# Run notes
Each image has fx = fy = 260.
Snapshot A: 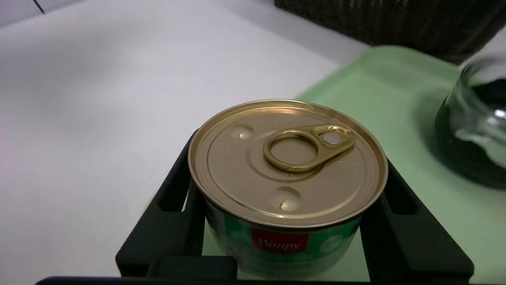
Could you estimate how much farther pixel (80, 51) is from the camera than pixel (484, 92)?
around 0.154 meters
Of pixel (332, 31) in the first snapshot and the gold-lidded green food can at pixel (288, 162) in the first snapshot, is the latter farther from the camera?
no
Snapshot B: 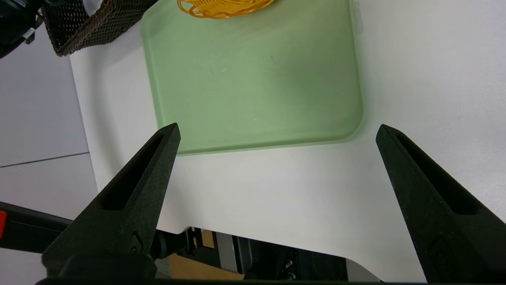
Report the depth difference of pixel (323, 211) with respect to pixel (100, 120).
around -0.368 meters
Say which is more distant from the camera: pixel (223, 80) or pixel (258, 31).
pixel (223, 80)
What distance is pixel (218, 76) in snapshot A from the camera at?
around 0.255 meters
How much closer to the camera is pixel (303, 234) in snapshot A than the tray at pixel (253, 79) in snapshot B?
0.282 meters
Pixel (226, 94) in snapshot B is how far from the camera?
around 0.385 meters
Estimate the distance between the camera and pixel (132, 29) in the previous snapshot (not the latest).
around 0.344 meters
